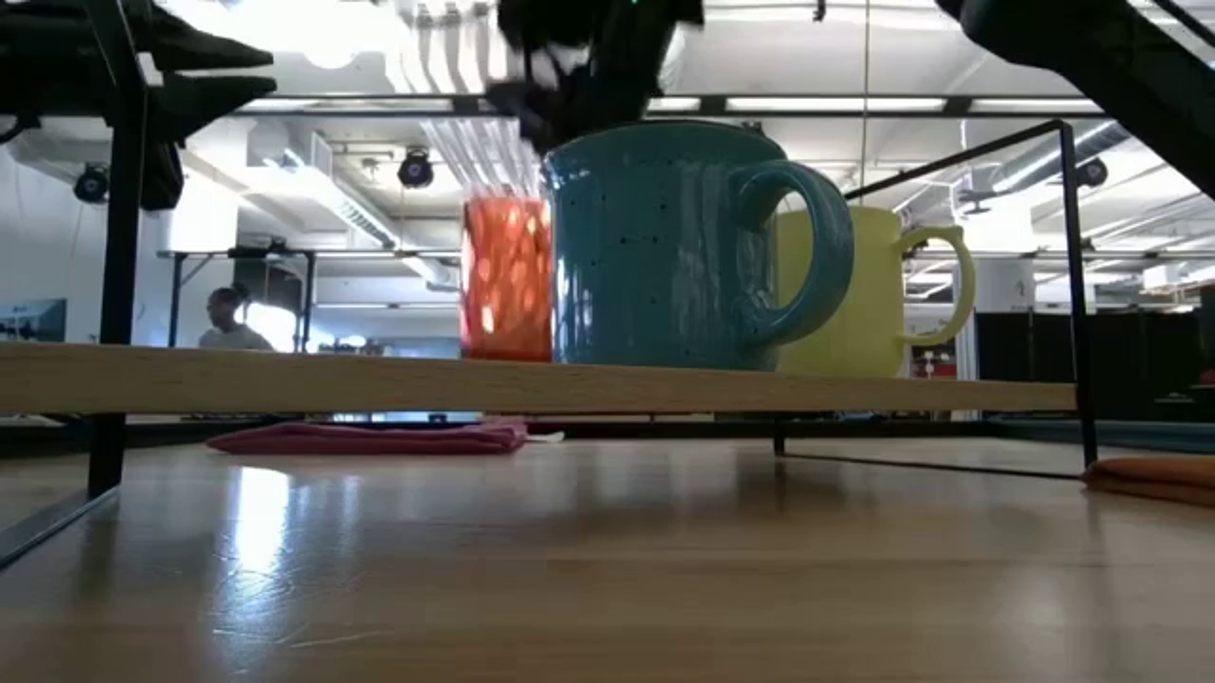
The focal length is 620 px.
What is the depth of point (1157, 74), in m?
0.382
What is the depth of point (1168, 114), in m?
0.384
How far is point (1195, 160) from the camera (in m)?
0.392
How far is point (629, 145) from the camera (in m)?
0.468
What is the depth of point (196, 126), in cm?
42.9
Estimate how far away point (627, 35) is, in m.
0.450
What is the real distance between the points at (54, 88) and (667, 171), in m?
0.403
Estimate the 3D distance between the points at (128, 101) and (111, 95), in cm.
3.1
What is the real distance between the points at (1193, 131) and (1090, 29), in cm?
8.8
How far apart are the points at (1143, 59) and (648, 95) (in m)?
0.314
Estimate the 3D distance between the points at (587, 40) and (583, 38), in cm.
0.7
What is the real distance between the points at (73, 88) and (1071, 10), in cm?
61.7
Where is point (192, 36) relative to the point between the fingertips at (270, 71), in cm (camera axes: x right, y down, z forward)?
-3.3, -0.7, -3.5
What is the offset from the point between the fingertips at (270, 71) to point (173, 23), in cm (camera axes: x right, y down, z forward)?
-4.1, -1.3, -4.1
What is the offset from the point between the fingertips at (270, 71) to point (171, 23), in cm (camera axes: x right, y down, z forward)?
-4.2, -1.3, -4.1
